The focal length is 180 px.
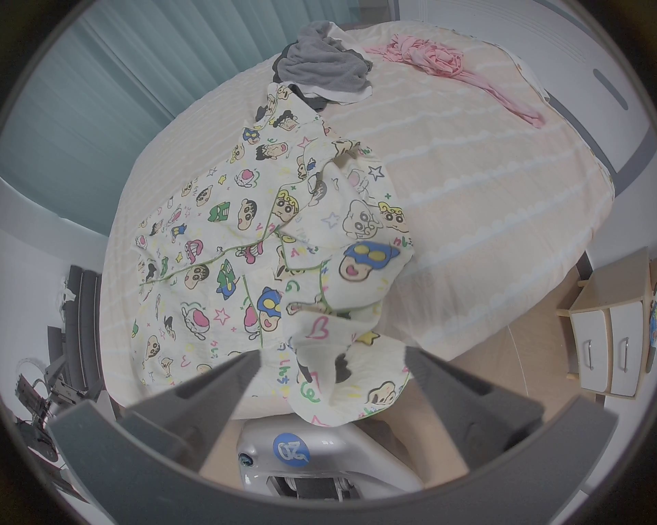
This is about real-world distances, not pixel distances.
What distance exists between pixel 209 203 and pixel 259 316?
0.245 meters

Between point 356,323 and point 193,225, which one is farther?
point 193,225

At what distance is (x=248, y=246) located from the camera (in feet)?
0.753

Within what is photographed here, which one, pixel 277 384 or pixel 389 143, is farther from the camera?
pixel 389 143

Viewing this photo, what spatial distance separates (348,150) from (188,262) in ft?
1.007

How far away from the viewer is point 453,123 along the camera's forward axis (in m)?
0.223

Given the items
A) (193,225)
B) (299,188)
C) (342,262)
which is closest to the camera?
(342,262)

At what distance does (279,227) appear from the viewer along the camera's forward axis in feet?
0.758

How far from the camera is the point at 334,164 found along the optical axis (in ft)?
0.705

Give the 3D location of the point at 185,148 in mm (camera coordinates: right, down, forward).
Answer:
(-482, -389, 432)

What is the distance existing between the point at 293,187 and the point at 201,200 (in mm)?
219

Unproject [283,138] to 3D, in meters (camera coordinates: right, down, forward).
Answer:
(-0.078, -0.221, 0.270)

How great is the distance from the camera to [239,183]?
0.901 feet

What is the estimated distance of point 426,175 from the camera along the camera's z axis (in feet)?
0.695

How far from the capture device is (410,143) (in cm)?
23.1

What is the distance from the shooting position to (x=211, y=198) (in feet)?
0.965

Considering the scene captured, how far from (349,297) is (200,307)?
0.740ft

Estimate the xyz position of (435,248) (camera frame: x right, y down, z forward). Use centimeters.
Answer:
(12.4, -1.6, 18.6)

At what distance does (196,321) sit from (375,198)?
308 mm

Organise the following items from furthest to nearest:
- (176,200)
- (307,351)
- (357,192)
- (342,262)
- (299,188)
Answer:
(176,200) > (299,188) > (357,192) > (342,262) > (307,351)

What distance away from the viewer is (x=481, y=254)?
6.70 inches

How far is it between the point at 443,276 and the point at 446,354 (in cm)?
8.7

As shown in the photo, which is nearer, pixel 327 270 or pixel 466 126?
pixel 327 270
